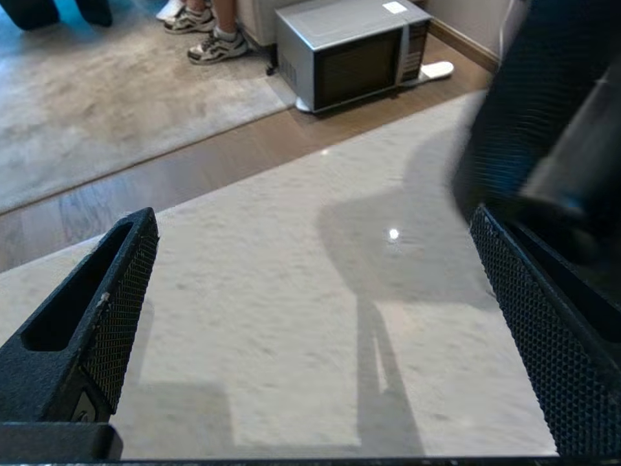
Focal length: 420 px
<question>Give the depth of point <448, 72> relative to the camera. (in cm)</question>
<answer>Around 168.2 centimeters.</answer>
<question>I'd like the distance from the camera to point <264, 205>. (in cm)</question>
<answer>The camera is 24.0 centimeters from point <264, 205>.</answer>
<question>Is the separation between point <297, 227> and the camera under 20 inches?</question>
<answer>Yes.</answer>
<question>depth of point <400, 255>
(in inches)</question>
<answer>I'd say 8.5 inches.</answer>
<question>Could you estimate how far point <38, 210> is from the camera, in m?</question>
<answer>1.327 meters.</answer>
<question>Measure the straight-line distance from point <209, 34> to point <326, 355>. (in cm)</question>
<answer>Roughly 191.1 centimeters.</answer>
